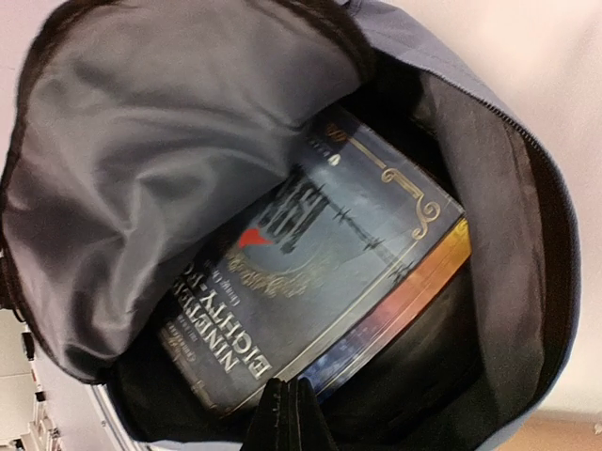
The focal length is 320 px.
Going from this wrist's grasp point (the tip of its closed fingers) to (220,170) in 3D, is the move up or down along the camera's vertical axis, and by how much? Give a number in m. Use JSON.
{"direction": "up", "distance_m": 0.076}

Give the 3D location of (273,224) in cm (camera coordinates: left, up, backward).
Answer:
(1.2, 0.1, -18.1)

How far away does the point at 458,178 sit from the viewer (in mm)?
129

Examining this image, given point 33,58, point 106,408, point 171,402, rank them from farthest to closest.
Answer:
point 106,408, point 171,402, point 33,58

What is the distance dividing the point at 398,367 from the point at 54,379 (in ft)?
2.59

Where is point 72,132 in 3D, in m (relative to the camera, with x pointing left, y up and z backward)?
(0.110, 0.047, -0.131)

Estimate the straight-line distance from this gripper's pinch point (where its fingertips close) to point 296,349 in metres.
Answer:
0.08

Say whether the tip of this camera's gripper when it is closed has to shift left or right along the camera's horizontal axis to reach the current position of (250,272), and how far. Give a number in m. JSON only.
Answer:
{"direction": "left", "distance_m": 0.028}

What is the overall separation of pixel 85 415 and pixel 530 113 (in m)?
0.75

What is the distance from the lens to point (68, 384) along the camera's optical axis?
1.626 ft

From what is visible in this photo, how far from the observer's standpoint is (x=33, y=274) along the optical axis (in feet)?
0.52

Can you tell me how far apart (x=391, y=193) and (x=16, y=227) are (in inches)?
8.69

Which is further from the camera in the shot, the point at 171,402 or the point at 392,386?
the point at 171,402

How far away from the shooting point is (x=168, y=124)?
0.413ft

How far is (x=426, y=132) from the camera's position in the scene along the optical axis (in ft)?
0.51

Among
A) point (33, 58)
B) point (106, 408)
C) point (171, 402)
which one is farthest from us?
point (106, 408)

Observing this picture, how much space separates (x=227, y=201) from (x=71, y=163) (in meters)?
0.08

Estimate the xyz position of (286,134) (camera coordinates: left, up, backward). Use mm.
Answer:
(3, 39, -135)

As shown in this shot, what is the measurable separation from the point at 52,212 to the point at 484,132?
0.739 feet

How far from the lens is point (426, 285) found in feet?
0.46

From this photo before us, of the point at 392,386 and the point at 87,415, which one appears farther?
the point at 87,415

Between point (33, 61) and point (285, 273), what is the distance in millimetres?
193

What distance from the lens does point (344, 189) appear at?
16.0 centimetres

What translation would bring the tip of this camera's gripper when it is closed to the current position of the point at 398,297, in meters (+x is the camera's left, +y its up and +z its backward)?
(-0.047, 0.018, -0.052)

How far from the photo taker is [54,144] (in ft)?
0.45

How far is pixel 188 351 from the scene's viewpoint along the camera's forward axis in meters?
0.21

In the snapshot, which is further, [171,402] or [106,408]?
[106,408]
